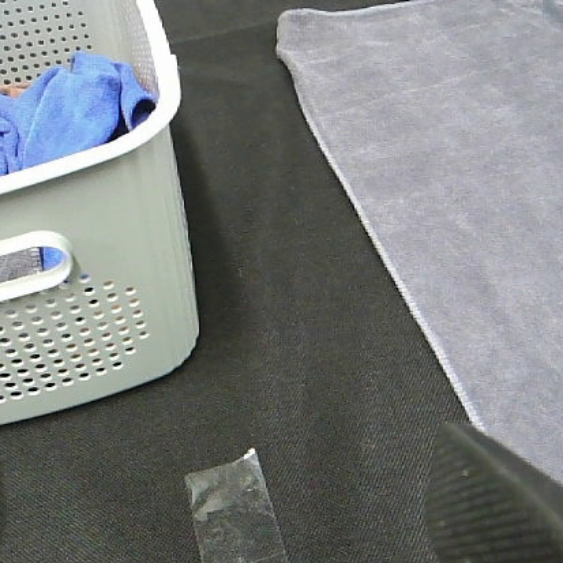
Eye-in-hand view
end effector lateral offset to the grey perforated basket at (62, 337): 8.1 centimetres left.
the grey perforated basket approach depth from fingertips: 23.7 centimetres.
